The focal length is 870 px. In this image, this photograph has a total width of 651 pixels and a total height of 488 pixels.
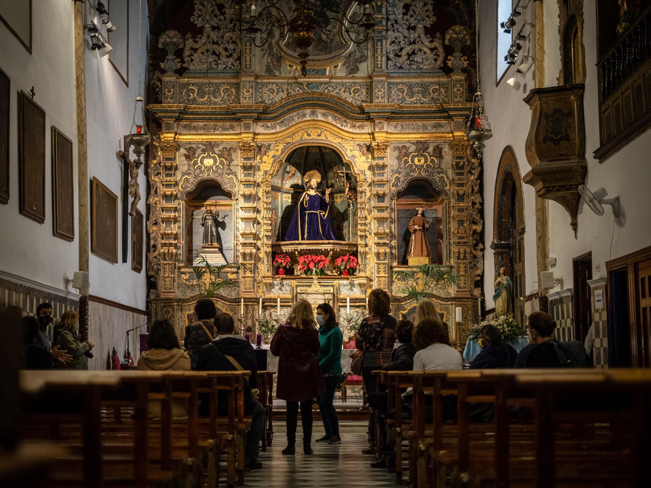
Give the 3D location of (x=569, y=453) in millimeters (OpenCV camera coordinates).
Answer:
(1198, 1029, 4300)

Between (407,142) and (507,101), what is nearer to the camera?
(507,101)

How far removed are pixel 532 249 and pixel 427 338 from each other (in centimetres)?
756

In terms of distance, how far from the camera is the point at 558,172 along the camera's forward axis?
11.4m

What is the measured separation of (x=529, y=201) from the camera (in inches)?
567

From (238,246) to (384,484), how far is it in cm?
1205

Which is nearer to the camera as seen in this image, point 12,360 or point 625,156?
point 12,360

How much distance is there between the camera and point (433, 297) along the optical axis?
1822 centimetres

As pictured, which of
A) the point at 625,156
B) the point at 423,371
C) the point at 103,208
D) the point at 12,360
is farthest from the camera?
the point at 103,208

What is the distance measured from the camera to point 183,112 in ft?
60.6

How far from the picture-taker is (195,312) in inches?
330

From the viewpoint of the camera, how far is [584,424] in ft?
20.7

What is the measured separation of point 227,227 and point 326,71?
4.00 m

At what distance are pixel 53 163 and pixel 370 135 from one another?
8.50m

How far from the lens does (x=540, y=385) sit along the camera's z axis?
2.71 metres

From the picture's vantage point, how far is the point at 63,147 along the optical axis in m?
12.2

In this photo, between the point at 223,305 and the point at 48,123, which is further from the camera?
the point at 223,305

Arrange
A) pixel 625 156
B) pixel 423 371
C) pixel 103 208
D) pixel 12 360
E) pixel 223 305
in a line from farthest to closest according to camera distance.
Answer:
pixel 223 305, pixel 103 208, pixel 625 156, pixel 423 371, pixel 12 360

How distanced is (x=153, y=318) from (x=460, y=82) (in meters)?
8.21

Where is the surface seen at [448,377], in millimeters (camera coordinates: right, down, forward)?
(609, 663, 4338)

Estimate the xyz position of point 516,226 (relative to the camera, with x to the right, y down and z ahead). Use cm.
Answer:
(348, -32, 1594)

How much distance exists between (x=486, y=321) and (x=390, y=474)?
8086 mm

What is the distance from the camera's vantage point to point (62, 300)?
1192 cm
